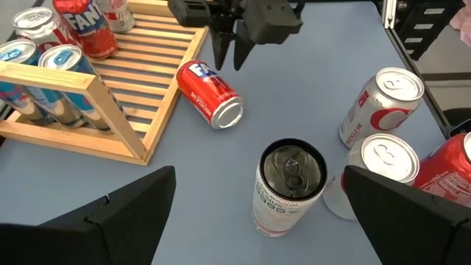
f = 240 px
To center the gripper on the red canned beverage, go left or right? I'd say left.
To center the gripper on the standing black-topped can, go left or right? I'd say right.
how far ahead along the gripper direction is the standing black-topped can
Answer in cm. About 6.8 cm.
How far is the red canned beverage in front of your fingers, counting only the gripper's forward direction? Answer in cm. Roughly 25.3 cm.
